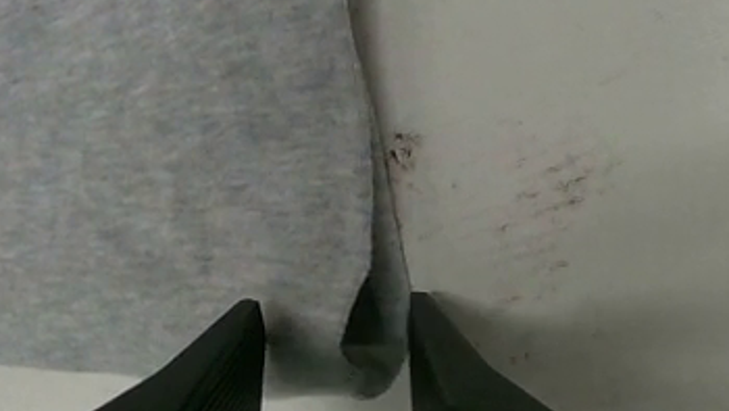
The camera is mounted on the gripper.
Determine how far the end effector tips are from the grey fabric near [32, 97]. Report lengths in inches. Leave out the unit.
4.6
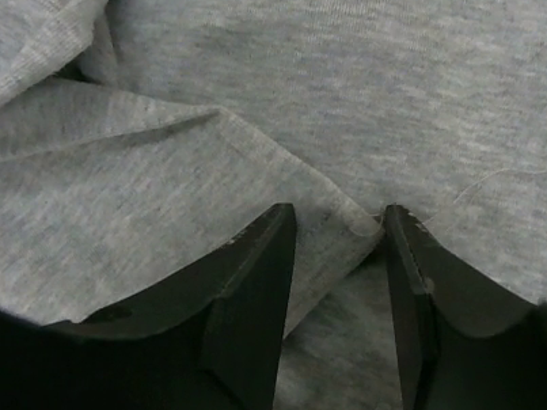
Determine how far the end effector tips are from the grey fabric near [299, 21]. Report lengths in inches. Leave out the unit.
2.3
